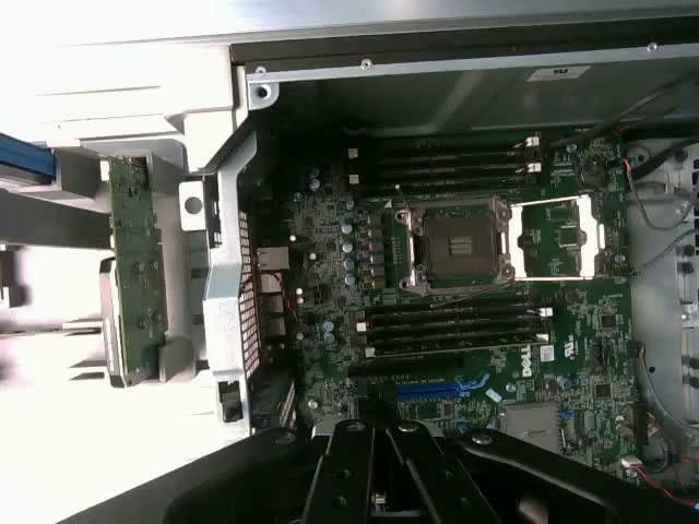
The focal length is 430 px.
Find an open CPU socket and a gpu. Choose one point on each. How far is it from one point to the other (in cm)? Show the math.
Open CPU socket: at (453, 246), depth ≈ 35.3 cm
Gpu: at (137, 273), depth ≈ 30.8 cm
Difference in the image plane ≈ 23.9 cm
Depth difference = 35.3 − 30.8 = 4.5 cm
Straight-line distance = √(difference in the image plane² + depth difference²) = √(23.9² + 4.5²) = 24.3 cm
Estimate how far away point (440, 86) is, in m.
0.26
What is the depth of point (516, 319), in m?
0.35
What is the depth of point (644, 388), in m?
0.36
